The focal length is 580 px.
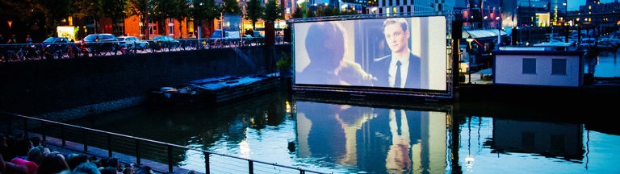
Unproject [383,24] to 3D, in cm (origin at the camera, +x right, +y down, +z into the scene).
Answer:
(411, -352, 3281)

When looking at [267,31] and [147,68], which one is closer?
[147,68]

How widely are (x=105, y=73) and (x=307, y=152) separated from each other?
15038 millimetres

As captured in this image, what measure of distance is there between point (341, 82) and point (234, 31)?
1975cm

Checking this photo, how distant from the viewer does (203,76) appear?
39.0 meters

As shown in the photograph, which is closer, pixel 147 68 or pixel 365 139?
pixel 365 139

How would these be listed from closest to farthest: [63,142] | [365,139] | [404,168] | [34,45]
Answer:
[63,142]
[404,168]
[365,139]
[34,45]

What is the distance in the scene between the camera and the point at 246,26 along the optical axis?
79.9 metres

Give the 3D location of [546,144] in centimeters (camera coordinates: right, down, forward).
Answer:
(852, 208, 2095)

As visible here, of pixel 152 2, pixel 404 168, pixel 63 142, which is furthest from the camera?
pixel 152 2

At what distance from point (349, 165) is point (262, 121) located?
33.1ft

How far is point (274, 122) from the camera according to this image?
88.1 ft

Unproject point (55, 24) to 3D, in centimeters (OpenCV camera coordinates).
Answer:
(-1773, -436, 4056)

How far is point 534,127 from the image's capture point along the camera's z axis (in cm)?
2427

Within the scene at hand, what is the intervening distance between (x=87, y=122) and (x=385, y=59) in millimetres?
16053

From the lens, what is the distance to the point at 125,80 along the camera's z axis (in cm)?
3159

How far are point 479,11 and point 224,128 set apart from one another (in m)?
30.1

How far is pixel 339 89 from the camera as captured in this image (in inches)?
1384

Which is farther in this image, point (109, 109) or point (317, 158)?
point (109, 109)

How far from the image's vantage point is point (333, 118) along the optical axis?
90.6 feet

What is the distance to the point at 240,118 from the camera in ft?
92.7

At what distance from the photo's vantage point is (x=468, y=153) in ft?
63.7

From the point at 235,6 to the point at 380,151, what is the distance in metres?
44.2
